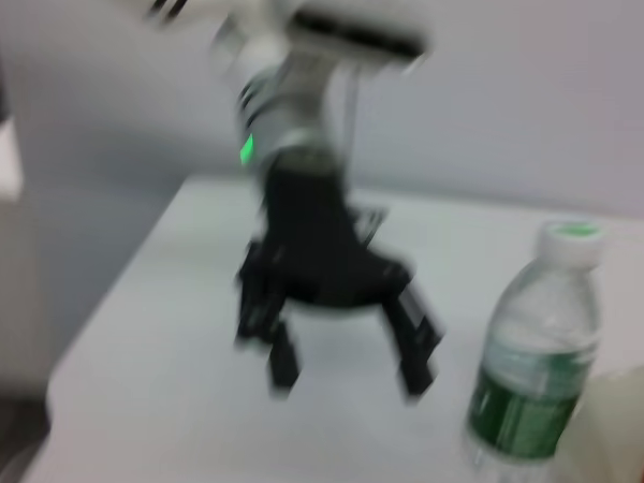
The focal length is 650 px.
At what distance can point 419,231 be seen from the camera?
66.8cm

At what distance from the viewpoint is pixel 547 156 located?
29.94 inches

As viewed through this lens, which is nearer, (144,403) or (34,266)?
(144,403)

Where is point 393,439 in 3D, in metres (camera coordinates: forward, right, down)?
(0.424, 0.046, 0.129)

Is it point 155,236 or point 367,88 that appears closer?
point 155,236

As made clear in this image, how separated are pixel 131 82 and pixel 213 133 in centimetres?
10.9

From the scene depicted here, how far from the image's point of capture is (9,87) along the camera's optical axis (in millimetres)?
793

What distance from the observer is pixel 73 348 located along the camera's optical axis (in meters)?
0.468

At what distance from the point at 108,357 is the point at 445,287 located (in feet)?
0.957

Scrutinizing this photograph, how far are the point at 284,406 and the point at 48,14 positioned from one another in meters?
0.550

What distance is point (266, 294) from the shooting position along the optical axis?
0.332m

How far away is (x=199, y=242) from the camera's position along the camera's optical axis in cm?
60.7

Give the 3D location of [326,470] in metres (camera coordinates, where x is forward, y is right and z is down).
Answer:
(0.397, 0.003, 0.139)

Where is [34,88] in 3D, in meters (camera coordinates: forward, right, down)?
(0.788, -0.345, -0.184)

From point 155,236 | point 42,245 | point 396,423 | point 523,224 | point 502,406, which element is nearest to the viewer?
point 502,406

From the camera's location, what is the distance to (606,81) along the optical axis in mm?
710

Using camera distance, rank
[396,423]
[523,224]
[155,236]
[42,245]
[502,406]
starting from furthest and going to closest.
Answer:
[42,245], [523,224], [155,236], [396,423], [502,406]

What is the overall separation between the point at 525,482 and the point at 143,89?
59.3 cm

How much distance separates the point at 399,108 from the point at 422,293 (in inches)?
10.68

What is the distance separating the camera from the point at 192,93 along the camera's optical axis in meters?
0.761

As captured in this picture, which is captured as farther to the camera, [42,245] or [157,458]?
[42,245]

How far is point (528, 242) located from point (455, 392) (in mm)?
257

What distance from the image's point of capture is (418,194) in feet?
2.448
